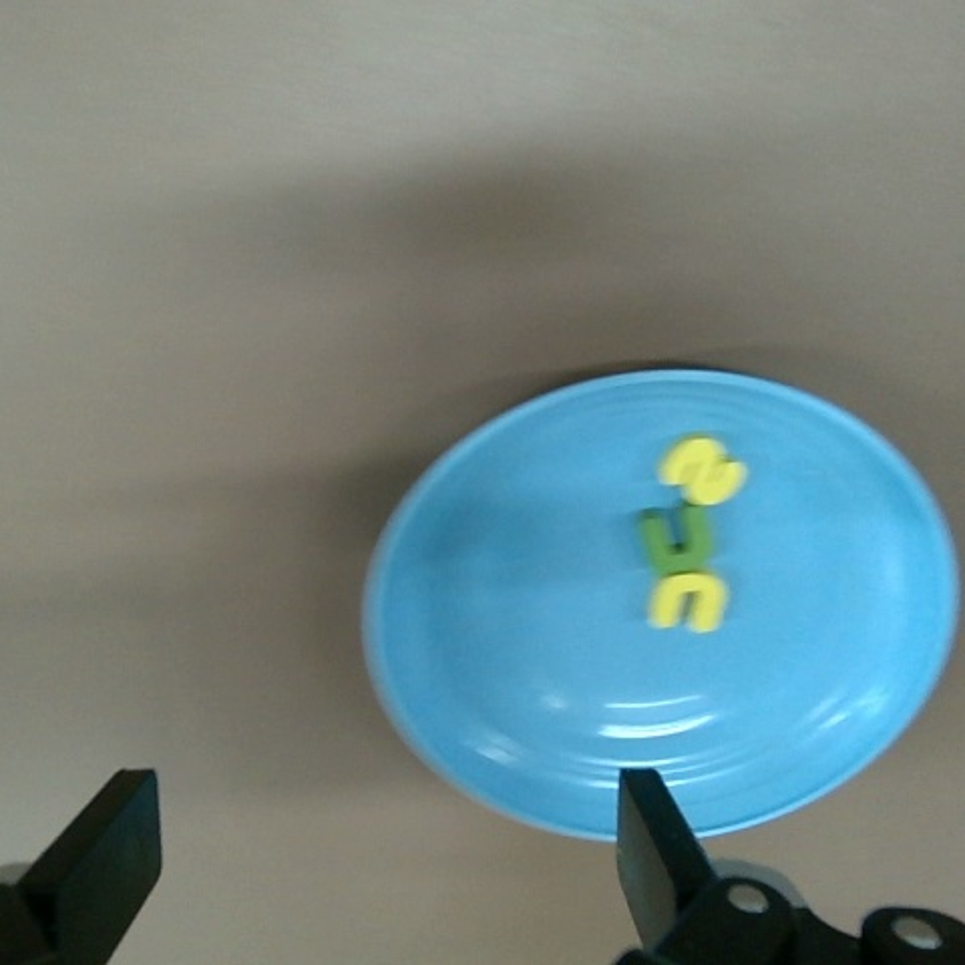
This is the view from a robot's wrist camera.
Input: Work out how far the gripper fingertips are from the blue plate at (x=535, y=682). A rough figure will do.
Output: 14 cm
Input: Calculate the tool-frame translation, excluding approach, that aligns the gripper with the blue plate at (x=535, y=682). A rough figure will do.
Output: 5 cm right; 2 cm down
